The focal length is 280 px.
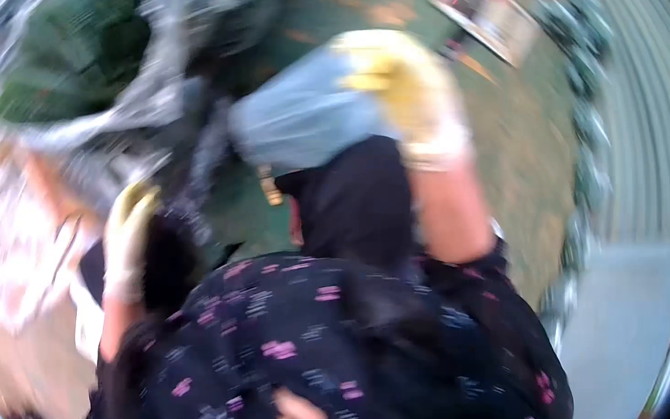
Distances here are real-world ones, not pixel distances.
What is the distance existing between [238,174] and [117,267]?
55.8 cm

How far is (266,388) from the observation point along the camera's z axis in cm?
15.1

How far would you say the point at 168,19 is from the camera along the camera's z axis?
12.07 inches

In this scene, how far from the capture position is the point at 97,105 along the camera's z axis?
294 mm

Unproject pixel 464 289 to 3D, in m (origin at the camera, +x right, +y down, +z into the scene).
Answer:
(0.137, 0.083, 0.261)

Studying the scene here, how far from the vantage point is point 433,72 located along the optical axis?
221 millimetres

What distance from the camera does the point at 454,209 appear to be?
28.1cm

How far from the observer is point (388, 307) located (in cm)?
18.5

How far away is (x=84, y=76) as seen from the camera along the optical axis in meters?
0.262

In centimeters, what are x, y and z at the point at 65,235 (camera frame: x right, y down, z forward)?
(-64.0, 8.2, 43.9)

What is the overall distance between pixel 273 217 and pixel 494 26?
0.800m

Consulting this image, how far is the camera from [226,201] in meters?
0.801

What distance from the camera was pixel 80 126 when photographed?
0.285m

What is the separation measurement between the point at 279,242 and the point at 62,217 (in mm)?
616

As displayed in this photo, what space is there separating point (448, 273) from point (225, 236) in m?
0.686

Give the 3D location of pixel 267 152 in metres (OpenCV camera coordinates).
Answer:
(-0.119, -0.101, 0.478)

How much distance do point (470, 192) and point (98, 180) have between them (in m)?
0.709
